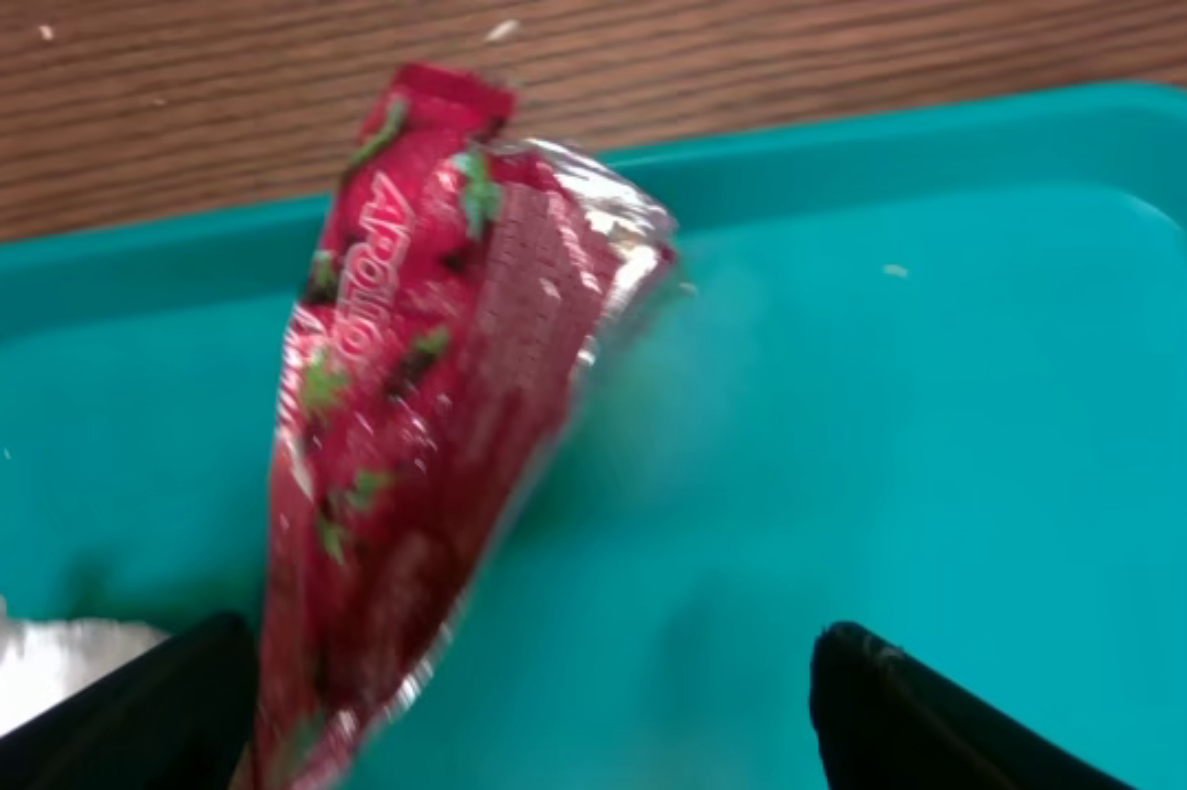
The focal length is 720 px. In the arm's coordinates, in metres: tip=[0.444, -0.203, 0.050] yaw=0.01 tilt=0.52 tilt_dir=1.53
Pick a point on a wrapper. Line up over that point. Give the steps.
Wrapper: at (495, 254)
Spot straight below the gripper: (525, 581)
Gap right in the picture ≈ -0.006 m
Gap up in the picture ≈ 0.059 m
Picture right, in the arm's axes = (cos(yaw), sin(yaw)) = (cos(0.01), sin(0.01)) = (1.000, 0.010)
Picture up, in the arm's axes = (-sin(yaw), cos(yaw)) = (-0.010, 1.000)
Move = gap right · picture right + gap up · picture up = -0.006 · (1.000, 0.010) + 0.059 · (-0.010, 1.000) = (-0.007, 0.059) m
Target = tip + move = (0.444, -0.203) + (-0.007, 0.059) = (0.437, -0.144) m
Length of the move = √((-0.007)² + 0.059²) = 0.059 m
Lined up before moving (within 0.02 m)? 0.059 ≥ 0.02, so no
